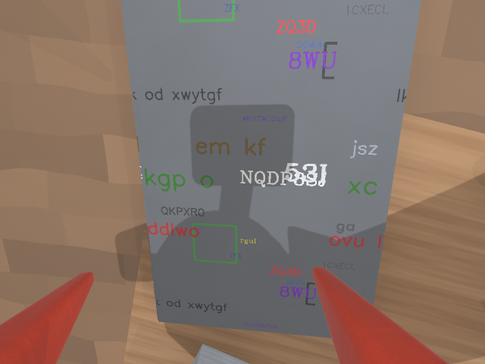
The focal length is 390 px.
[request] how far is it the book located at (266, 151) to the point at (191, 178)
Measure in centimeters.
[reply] 4.2 centimeters.
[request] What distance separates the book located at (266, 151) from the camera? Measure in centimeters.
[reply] 19.3 centimeters.
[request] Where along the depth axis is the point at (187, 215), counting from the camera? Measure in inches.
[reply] 8.4 inches.
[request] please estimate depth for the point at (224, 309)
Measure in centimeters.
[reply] 23.5 centimeters.
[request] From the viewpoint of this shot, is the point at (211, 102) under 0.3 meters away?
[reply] Yes.
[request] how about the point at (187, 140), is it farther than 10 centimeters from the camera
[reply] Yes.
